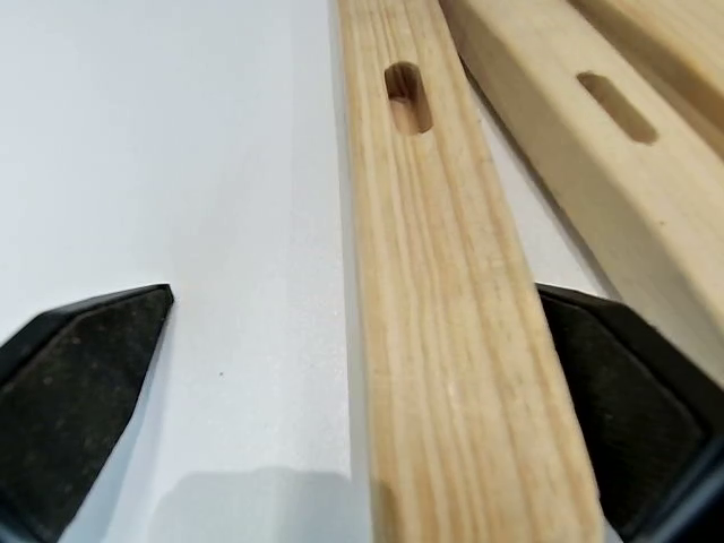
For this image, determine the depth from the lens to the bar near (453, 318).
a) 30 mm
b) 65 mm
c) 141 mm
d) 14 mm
b)
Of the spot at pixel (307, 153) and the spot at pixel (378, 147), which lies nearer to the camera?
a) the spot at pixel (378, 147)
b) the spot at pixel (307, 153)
a)
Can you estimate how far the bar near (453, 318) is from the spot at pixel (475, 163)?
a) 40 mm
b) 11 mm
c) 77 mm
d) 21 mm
a)
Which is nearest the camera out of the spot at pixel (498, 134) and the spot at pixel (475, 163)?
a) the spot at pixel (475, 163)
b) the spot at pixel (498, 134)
a)
